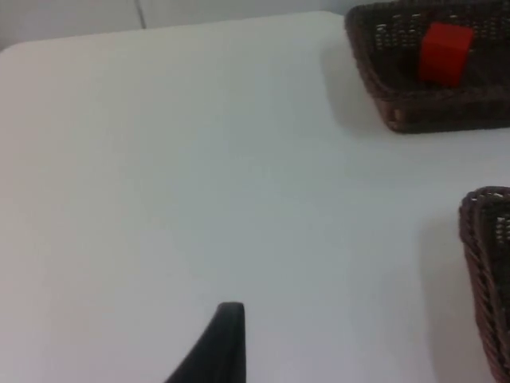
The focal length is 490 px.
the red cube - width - 0.050 m
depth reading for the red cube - 0.557 m
